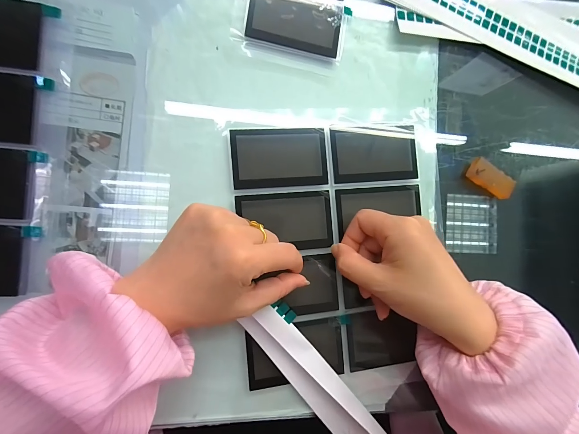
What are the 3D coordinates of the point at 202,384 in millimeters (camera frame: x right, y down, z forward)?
(-73, 141, 232)

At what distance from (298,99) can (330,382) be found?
0.845 feet

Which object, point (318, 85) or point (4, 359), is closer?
point (4, 359)

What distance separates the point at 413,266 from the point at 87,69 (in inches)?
11.83

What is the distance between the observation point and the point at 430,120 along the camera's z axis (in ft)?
0.909

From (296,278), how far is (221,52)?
0.687 feet

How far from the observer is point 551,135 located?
302 mm

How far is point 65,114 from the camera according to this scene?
0.220 metres

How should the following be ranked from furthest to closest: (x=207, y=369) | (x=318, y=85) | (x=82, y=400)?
(x=318, y=85)
(x=207, y=369)
(x=82, y=400)

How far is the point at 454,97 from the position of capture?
0.284m

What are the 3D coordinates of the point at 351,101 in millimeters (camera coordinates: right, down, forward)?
(59, -111, 264)

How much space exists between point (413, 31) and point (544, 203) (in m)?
0.316

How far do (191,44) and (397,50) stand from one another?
0.652 ft

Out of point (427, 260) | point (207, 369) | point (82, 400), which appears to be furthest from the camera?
point (207, 369)

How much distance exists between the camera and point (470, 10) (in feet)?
0.930

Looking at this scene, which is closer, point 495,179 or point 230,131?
point 230,131

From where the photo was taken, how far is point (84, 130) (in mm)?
224

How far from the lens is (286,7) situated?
253 millimetres

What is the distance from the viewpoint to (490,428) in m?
0.185

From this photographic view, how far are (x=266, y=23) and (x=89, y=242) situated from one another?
0.242 meters

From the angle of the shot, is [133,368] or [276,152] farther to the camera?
[276,152]

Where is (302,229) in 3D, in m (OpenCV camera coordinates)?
(0.012, 0.011, 0.251)

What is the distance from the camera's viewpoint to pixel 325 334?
0.248 m
